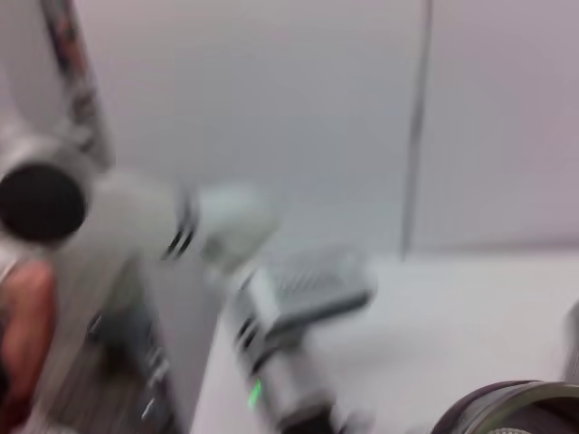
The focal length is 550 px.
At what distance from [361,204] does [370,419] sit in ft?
0.84

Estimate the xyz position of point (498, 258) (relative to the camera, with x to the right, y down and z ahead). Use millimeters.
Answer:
(279, 52, 756)

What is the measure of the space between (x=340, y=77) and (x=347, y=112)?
0.138 feet

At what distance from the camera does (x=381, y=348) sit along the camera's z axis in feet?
2.19

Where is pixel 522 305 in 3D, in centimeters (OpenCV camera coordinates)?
(29.3, 10.9, 71.2)

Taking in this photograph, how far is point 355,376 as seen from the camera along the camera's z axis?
0.64 m

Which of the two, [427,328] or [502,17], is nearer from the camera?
[502,17]

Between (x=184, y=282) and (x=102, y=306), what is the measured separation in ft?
3.90

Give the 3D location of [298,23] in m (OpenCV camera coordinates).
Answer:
(0.005, -0.208, 0.582)

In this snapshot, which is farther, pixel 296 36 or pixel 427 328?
pixel 427 328

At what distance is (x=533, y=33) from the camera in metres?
0.59

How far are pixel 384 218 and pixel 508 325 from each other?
7.90 inches

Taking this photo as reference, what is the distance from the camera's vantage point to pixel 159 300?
2.526 ft

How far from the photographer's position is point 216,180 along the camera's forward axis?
664 millimetres

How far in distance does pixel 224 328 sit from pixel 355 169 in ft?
0.87

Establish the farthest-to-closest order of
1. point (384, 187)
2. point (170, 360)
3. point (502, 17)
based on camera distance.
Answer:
point (170, 360) → point (384, 187) → point (502, 17)

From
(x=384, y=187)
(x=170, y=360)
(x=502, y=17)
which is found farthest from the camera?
(x=170, y=360)

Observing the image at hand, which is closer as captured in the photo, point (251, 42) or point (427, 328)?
point (251, 42)

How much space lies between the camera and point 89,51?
59.1 centimetres

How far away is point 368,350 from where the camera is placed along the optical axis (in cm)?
66.7

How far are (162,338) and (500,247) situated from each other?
497 mm

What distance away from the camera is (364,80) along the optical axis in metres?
0.61

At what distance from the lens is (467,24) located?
588 millimetres
